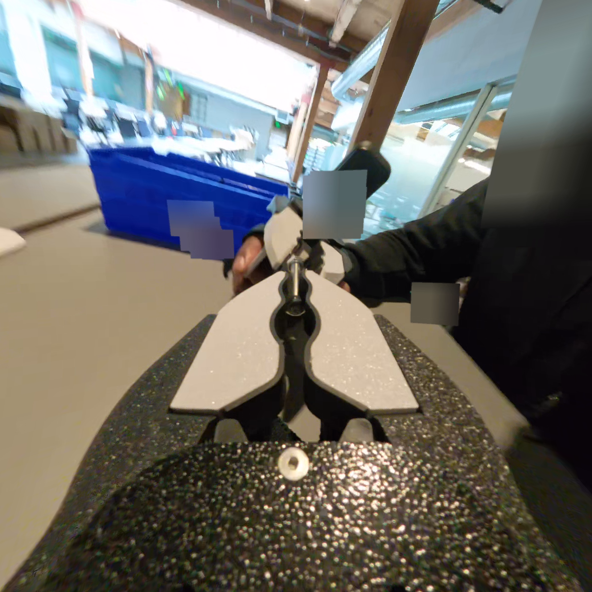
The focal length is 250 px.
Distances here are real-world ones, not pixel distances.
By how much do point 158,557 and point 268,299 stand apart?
78mm

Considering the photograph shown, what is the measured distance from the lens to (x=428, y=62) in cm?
359.6

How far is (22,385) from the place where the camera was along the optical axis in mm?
158

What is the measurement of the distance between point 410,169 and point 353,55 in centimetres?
333.9

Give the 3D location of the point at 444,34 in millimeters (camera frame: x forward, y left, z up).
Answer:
(3313, -1984, 3485)

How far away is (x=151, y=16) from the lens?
178.86 inches

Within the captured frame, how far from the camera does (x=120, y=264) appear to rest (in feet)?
0.97

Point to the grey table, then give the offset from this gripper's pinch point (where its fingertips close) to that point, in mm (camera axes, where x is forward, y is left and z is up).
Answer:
(80, 320), offset (68, 184, -31)

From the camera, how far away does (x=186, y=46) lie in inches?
190.72

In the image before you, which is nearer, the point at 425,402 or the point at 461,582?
the point at 461,582

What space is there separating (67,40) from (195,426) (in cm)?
788.6

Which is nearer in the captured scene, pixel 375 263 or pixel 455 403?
pixel 455 403

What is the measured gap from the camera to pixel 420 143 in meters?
3.42

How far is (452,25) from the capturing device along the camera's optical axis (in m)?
3.13

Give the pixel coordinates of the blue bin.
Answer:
[179,195]

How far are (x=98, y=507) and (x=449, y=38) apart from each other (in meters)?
5.03

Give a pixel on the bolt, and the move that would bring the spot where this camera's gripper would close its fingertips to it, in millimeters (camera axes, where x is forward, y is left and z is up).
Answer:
[295,283], offset (-19, 0, -4)

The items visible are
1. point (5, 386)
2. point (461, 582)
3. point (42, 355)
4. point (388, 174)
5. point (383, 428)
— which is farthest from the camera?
point (388, 174)

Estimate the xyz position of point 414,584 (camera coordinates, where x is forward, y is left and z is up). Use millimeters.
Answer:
(37, -18, -43)

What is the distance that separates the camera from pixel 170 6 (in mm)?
4431
